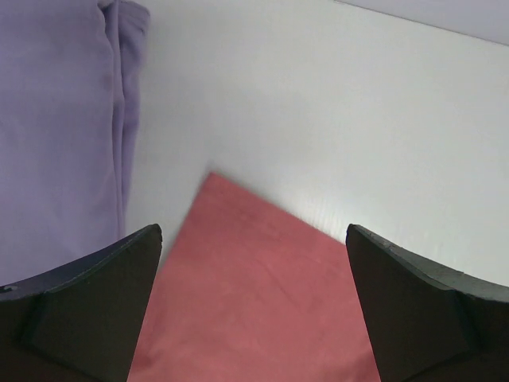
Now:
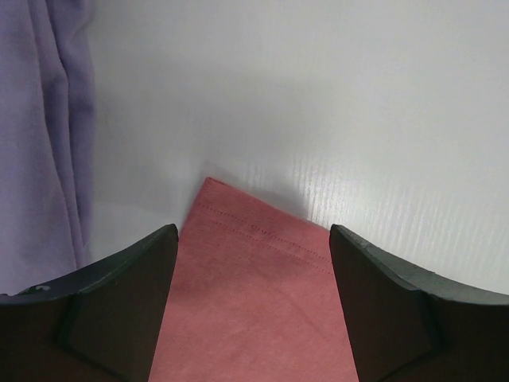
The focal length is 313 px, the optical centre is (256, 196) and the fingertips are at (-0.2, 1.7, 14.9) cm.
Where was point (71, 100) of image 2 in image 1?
[125, 120]
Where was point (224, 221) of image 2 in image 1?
[221, 205]
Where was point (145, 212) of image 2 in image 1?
[163, 194]
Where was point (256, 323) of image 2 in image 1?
[241, 287]
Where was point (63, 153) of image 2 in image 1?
[117, 162]
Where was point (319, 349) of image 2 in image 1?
[290, 314]
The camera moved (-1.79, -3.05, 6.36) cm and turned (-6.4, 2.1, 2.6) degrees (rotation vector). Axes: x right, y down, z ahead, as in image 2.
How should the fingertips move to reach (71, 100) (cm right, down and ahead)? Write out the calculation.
In image 1: (125, 120)
Lens distortion: small
With the camera's turn undone = (125, 120) rotated by (6.4, -2.1, -2.6) degrees = (102, 87)
Shift in x = 102 - 71 = 31 px
Pixels from centre = 102 - 256 = -154 px
Depth = (focal length * move right - pixels from centre * move ahead) / shift = (313 * (-1.79) - (-154) * 6.36) / 31 = (-560.27 - (-979.44)) / 31 = 419.17 / 31 = 13.5 cm
Right of the camera = (x - centre x) * depth / focal length = (71 - 256) * 13.5 / 313 = -8.0 cm
Down from the camera = (y - centre y) * depth / focal length = (100 - 196) * 13.5 / 313 = -4.1 cm
Offset = (right, down, depth) - fingertips = (-8.0, -4.1, 13.5) - (-0.2, 1.7, 14.9) = (-7.8, -5.8, -1.4) cm
Between the fingers? no
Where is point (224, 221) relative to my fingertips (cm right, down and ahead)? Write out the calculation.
In image 1: (221, 205)
Lens distortion: small
With the camera's turn undone = (221, 205) rotated by (6.4, -2.1, -2.6) degrees = (209, 172)
Shift in y = 172 - 221 = -49 px
Pixels from centre = 172 - 196 = -24 px
Depth = (focal length * move down - pixels from centre * move ahead) / shift = (313 * (-3.05) - (-24) * 6.36) / (-49) = (-954.65 - (-152.64)) / (-49) = -802.01 / (-49) = 16.4 cm
Right of the camera = (x - centre x) * depth / focal length = (224 - 256) * 16.4 / 313 = -1.7 cm
Down from the camera = (y - centre y) * depth / focal length = (221 - 196) * 16.4 / 313 = 1.3 cm
Offset = (right, down, depth) - fingertips = (-1.7, 1.3, 16.4) - (-0.2, 1.7, 14.9) = (-1.5, -0.4, 1.5) cm
Between the fingers? maybe
